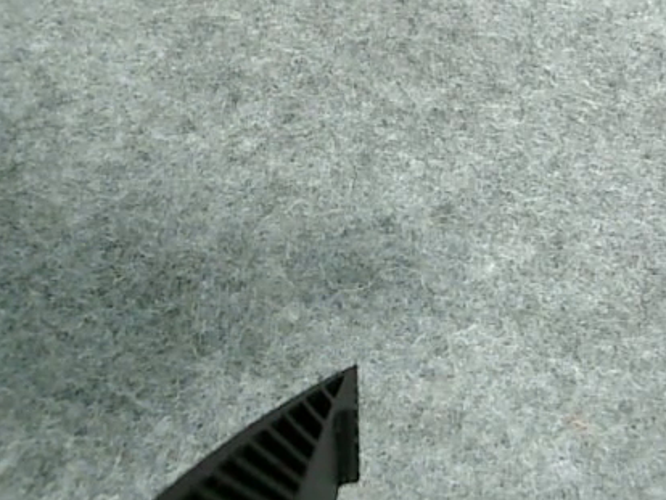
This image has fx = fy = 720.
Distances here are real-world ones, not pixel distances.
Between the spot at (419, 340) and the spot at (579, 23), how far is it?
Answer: It's about 0.118 m.
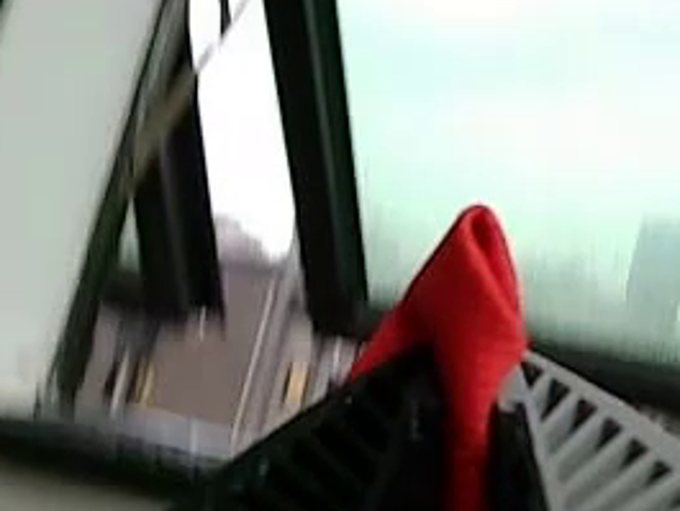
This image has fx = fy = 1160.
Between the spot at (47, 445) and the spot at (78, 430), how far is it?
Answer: It's about 0.017 m.
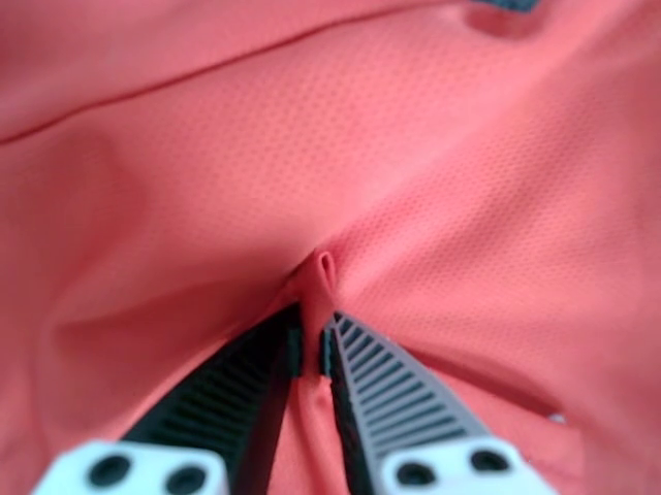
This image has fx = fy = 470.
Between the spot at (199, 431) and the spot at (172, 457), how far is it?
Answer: It's about 0.011 m.
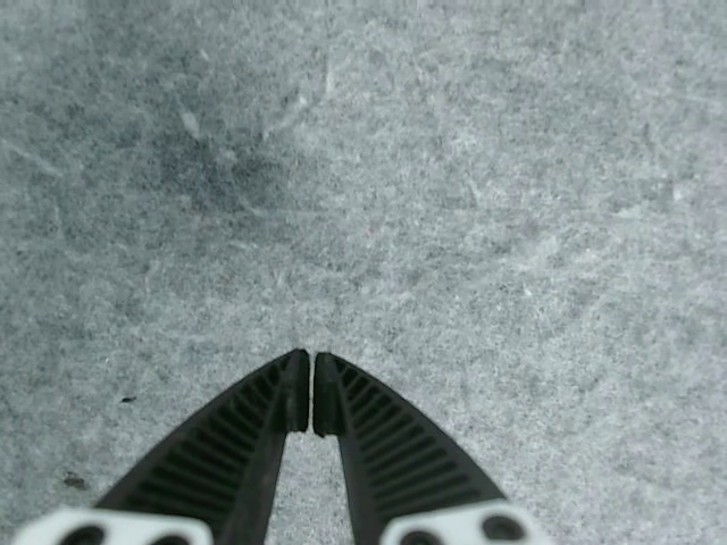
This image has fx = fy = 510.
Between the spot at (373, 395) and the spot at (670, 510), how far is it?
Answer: It's about 0.143 m.
